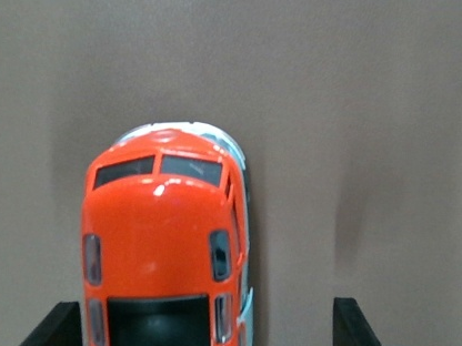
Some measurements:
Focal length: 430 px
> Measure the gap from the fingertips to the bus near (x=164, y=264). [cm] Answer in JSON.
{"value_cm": 6.1}
